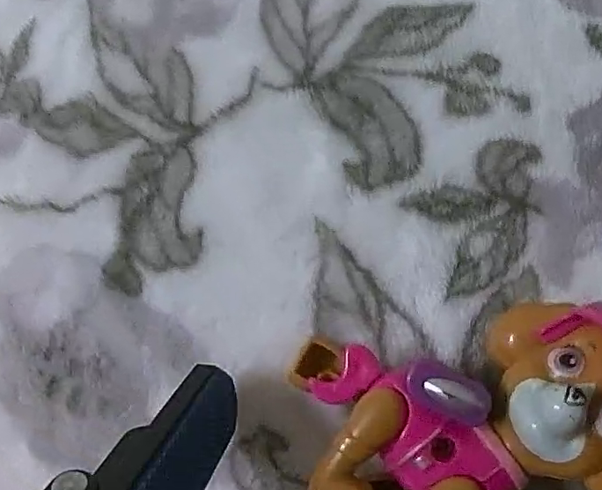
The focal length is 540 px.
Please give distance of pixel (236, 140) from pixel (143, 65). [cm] 3.7 centimetres
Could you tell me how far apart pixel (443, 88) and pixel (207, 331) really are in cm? 8.2 centimetres
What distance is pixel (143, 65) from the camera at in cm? 14.0 centimetres
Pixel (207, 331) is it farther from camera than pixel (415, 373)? yes
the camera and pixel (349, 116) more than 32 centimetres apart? no
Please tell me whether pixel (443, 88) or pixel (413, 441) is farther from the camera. pixel (443, 88)
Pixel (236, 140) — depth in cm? 13.2 centimetres
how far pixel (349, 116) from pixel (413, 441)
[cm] 7.6 centimetres
